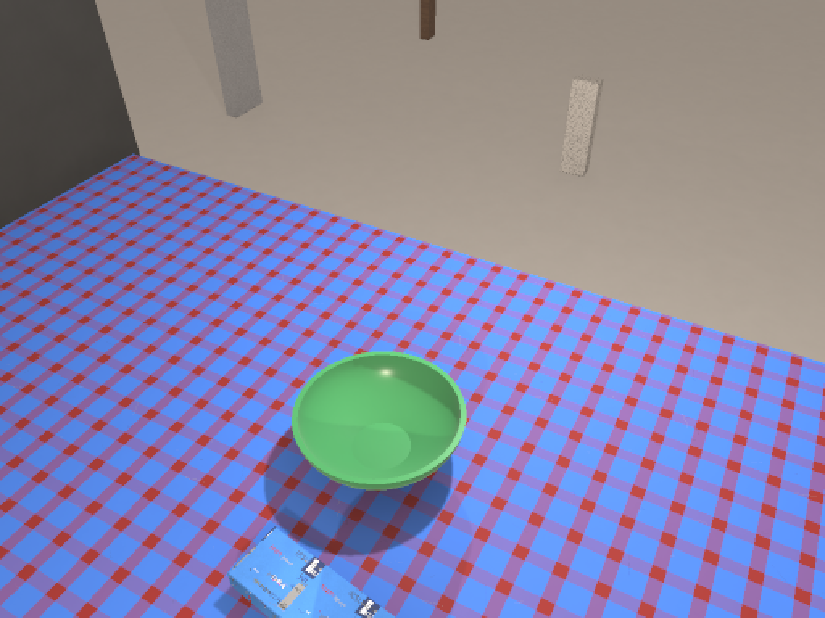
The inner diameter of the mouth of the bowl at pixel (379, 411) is 14.0 cm.
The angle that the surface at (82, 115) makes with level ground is 90°.
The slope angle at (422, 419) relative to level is 36°.
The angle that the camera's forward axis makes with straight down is 50°.
